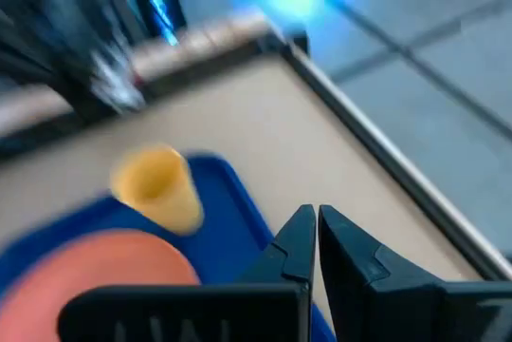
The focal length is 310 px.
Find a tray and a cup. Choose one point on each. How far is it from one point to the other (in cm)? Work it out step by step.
Tray: pixel (221, 256), depth ≈ 41.9 cm
Cup: pixel (152, 180), depth ≈ 39.4 cm
Difference across the image ≈ 13.3 cm
Depth difference = 41.9 − 39.4 = 2.5 cm
Total distance = √(difference across the image² + depth difference²) = √(13.3² + 2.5²) = 13.5 cm
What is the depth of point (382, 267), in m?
0.06
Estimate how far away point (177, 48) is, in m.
0.70
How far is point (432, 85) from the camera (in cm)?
197.0
